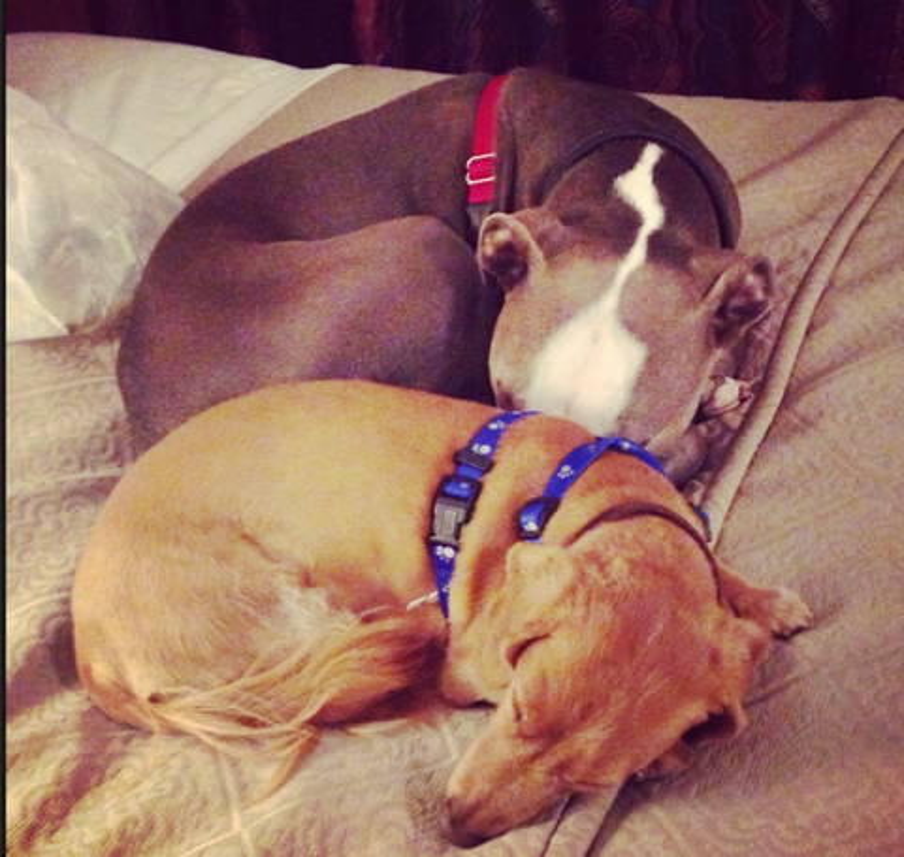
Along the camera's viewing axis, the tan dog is 0.848 m out.
